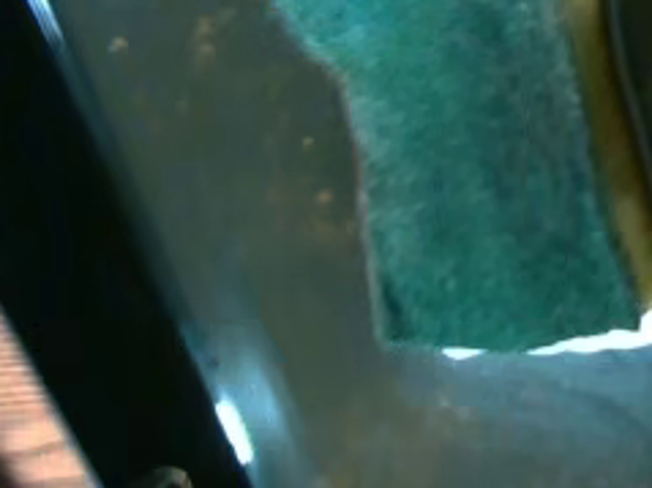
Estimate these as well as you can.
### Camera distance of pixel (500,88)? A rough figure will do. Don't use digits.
One hundred thirty-eight millimetres

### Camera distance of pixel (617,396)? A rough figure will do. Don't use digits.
One hundred ninety-two millimetres

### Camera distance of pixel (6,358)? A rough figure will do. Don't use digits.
Two hundred forty-nine millimetres

